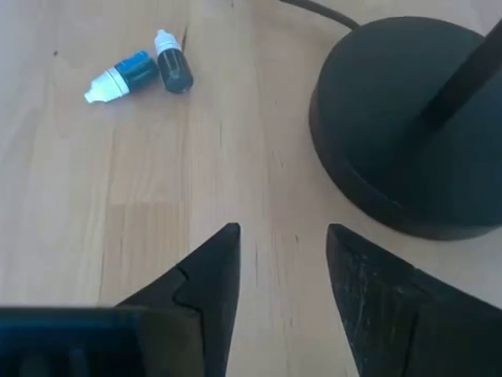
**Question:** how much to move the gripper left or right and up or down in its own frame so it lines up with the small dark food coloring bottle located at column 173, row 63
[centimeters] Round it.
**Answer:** Move the gripper 6 cm left and 5 cm up.

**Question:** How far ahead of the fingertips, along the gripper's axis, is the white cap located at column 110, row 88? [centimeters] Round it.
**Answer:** 12 cm from the fingertips.

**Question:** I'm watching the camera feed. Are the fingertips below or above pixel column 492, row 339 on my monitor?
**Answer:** In the image, the fingertips are above pixel column 492, row 339.

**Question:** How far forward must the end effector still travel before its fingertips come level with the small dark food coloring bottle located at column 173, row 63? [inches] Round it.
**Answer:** Approx. 5 in.

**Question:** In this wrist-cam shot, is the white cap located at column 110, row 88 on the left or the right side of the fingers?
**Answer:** Going by the photo, left.

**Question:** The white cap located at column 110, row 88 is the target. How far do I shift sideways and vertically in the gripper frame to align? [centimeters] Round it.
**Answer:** To center the white cap located at column 110, row 88 on the tool axis, the gripper moves 10 cm left and 4 cm up.

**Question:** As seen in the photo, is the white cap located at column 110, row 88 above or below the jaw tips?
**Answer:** In the photo, the white cap located at column 110, row 88 is above the jaw tips.

